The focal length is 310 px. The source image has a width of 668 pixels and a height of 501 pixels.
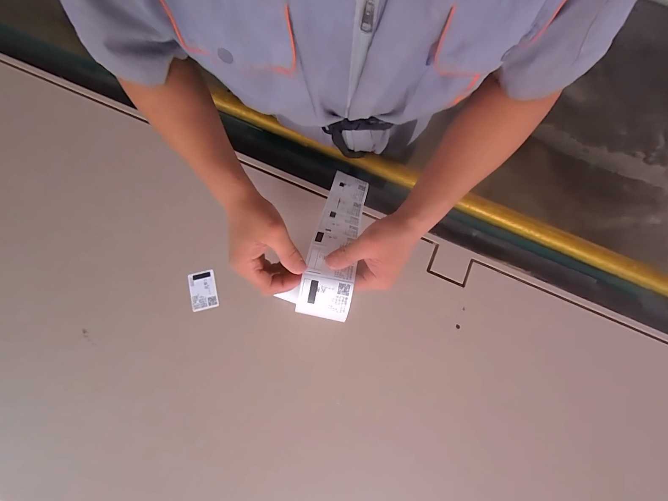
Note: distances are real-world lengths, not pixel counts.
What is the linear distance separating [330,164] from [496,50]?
0.414m

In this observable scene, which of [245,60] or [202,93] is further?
[202,93]

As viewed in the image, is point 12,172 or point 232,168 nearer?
point 232,168

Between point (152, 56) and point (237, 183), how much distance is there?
0.487ft

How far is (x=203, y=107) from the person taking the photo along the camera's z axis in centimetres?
37.5

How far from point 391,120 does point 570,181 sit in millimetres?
1693

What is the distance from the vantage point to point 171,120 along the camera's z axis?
34.8cm

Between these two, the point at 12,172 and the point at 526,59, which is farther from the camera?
the point at 12,172

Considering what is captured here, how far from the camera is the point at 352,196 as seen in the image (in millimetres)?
524

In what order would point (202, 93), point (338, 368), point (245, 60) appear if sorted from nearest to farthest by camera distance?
point (245, 60) < point (202, 93) < point (338, 368)

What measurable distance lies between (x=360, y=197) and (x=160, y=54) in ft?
1.074

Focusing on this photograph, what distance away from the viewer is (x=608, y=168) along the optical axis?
1572 millimetres

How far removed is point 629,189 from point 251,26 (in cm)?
203.5

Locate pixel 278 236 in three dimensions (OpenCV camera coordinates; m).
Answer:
(-0.061, -0.015, 0.336)

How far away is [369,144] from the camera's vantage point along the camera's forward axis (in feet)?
1.619

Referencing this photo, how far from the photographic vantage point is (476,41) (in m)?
0.255

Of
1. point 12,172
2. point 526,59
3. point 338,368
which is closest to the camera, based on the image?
point 526,59

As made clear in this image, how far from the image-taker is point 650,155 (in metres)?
1.632

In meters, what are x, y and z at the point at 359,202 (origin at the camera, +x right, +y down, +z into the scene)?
(0.043, -0.082, 0.522)

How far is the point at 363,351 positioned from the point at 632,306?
0.548 meters

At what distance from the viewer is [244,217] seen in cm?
33.4

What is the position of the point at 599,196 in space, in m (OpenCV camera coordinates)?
(1.342, -0.275, 1.552)

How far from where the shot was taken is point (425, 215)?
36.1 cm
